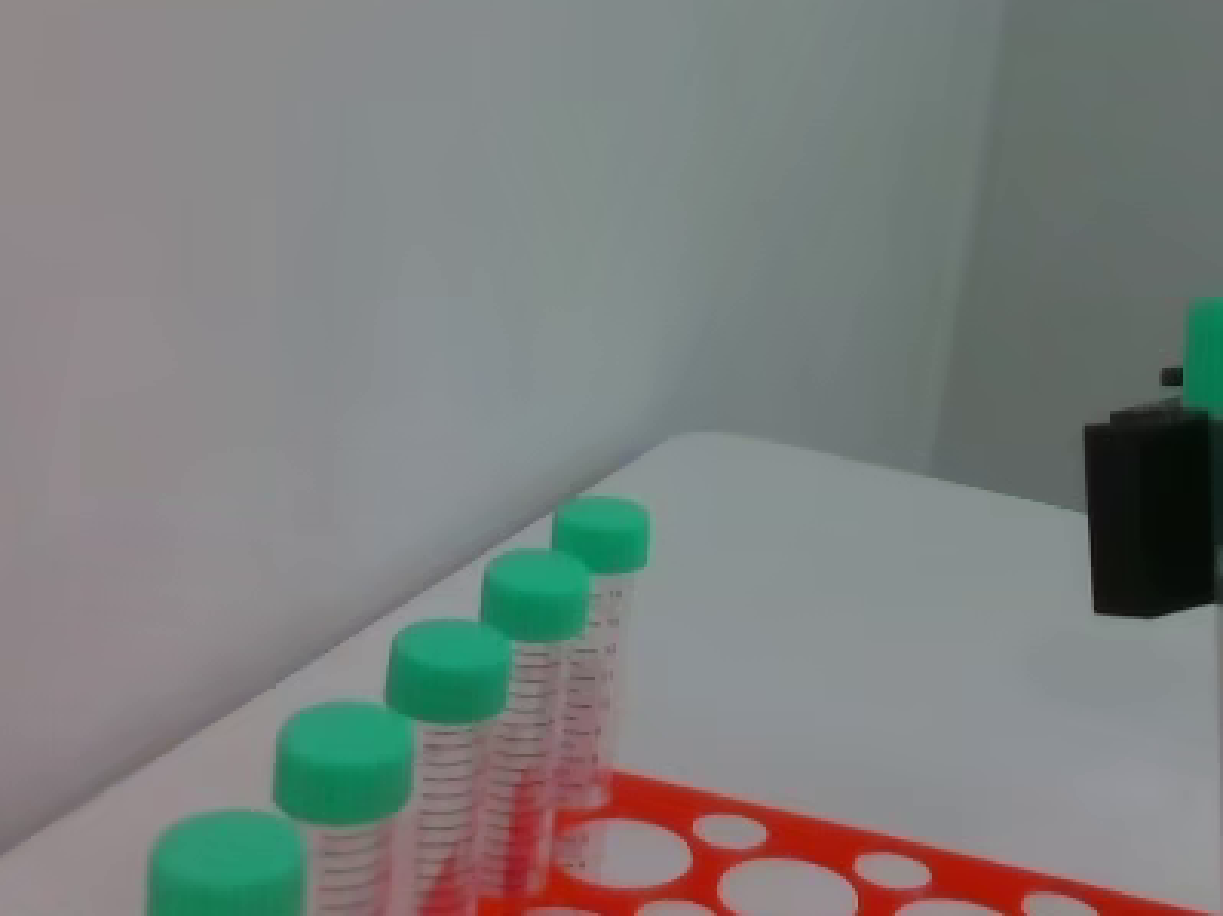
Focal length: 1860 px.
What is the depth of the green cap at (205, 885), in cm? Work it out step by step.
Physical size ≈ 2.2 cm
Opposite edges: (148, 885), (304, 885)
Size in the image = 304 - 148 = 156 px
Distance = focal length * physical size / size in the image = 1860 * 2.2 / 156 = 26.2 cm
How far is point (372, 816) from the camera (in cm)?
30.6
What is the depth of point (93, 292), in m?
0.47
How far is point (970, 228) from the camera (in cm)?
112.9
